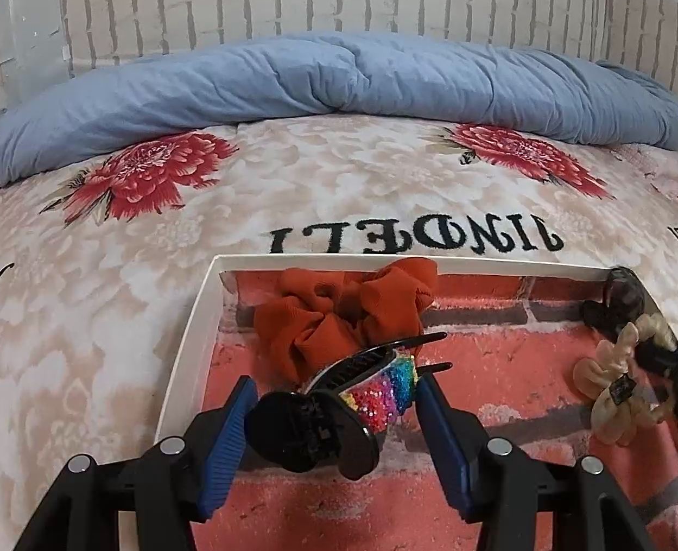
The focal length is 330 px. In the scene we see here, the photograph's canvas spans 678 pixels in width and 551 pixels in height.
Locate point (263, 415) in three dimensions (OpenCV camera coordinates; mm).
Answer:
(-24, 44, 98)

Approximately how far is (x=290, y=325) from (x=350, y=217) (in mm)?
152

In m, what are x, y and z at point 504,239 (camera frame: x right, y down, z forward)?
(0.148, -0.034, 0.274)

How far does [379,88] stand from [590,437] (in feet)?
1.792

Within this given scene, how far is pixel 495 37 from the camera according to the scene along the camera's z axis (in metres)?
0.789

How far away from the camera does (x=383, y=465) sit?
134 mm

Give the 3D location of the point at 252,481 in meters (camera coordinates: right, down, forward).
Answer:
(-0.038, 0.090, 0.125)

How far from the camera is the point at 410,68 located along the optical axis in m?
0.501

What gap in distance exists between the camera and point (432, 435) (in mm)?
90

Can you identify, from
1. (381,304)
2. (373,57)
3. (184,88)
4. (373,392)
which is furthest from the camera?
(373,57)

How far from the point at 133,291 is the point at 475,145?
492 mm

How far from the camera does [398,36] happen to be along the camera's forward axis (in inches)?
22.97

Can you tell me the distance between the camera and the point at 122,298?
0.678 ft

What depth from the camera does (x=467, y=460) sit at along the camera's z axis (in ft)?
0.217

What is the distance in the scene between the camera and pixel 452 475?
0.068m

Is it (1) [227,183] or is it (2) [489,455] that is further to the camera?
(1) [227,183]

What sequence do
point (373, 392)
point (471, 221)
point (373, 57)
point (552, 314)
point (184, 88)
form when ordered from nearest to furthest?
point (373, 392) → point (552, 314) → point (471, 221) → point (184, 88) → point (373, 57)

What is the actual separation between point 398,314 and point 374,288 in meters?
0.016

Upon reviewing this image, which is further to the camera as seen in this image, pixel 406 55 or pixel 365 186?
pixel 406 55

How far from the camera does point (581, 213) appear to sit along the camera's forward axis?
314 millimetres

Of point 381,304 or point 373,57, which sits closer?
point 381,304

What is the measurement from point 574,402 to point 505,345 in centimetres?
5.9

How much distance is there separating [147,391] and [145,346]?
3.3 cm
